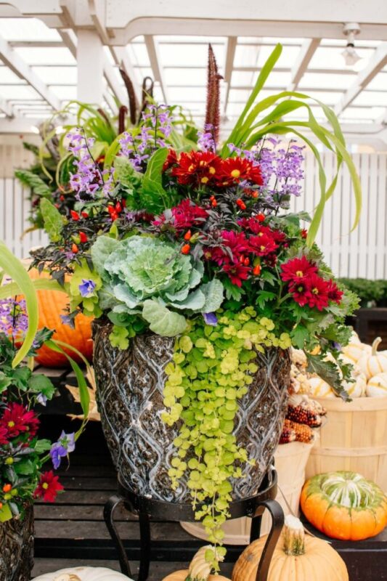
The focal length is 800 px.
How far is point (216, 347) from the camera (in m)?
1.510
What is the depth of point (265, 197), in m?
1.609
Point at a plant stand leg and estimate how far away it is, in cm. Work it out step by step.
Position in the image: (115, 532)
Opposite edges: (110, 497), (127, 576)
Size in pixels = √((127 - 110)² + (576 - 497)²) = 81 px
Real size ≈ 16.5 cm
Depth = focal length × real size / size in pixels = 800 × 16.5 / 81 = 163.0 cm
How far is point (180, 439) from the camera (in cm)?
150.8
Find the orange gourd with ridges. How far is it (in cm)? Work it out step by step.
Position in the image: (62, 330)
Opposite edges: (35, 269), (75, 360)
Size in pixels = √((75 - 35)² + (360 - 269)²) = 99 px
Real size ≈ 28.4 cm
Depth = focal length × real size / size in pixels = 800 × 28.4 / 99 = 229.5 cm
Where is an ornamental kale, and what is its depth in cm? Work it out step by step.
Position in the image: (152, 282)
Opposite edges: (91, 256), (218, 307)
Size in pixels = √((218 - 91)² + (307 - 256)²) = 137 px
Real size ≈ 25.1 cm
Depth = focal length × real size / size in pixels = 800 × 25.1 / 137 = 146.6 cm
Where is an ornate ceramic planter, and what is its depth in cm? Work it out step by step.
Position in the image: (146, 409)
Opposite edges: (99, 400), (281, 429)
Size in pixels = √((281 - 99)² + (429 - 400)²) = 184 px
Real size ≈ 35.4 cm
Depth = focal length × real size / size in pixels = 800 × 35.4 / 184 = 153.9 cm
